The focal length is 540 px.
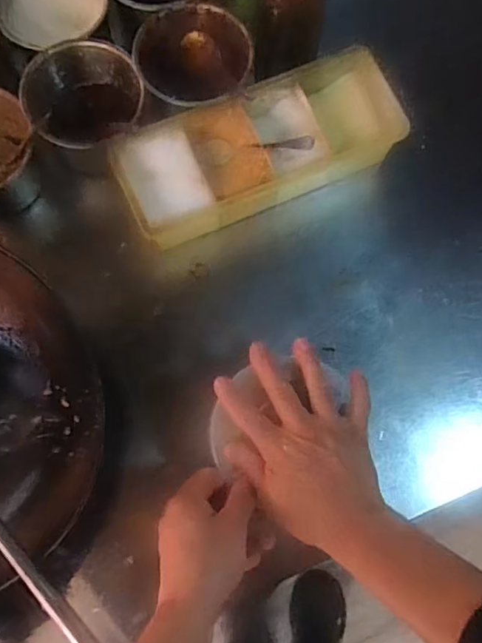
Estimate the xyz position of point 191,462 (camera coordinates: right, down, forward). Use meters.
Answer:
(-0.053, 0.153, 0.581)

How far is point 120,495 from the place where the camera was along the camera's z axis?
1.886 ft

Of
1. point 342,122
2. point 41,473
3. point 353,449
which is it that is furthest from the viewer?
point 342,122

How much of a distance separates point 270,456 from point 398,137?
0.38m

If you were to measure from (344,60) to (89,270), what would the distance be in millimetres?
374

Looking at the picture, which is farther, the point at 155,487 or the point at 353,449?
the point at 155,487

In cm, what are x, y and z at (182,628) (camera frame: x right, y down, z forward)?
(-4.3, 22.2, 38.5)

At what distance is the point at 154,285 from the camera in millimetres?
622

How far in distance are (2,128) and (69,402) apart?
0.33 m

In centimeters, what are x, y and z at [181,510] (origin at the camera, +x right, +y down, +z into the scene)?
(-5.0, 16.0, 45.2)

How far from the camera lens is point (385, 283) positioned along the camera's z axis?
2.045 ft

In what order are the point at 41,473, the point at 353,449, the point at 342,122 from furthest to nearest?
the point at 342,122, the point at 41,473, the point at 353,449

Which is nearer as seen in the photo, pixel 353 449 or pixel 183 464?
pixel 353 449

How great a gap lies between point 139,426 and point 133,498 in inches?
2.99

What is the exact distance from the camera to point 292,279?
2.047 ft

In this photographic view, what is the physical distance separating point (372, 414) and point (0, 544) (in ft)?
1.30

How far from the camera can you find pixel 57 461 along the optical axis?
569mm

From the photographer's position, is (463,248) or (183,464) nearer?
(183,464)

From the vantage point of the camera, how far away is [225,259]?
63.2 cm

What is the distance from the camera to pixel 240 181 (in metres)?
0.60

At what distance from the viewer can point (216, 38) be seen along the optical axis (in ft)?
2.11

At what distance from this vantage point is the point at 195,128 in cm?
60.9

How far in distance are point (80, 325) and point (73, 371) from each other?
53 millimetres
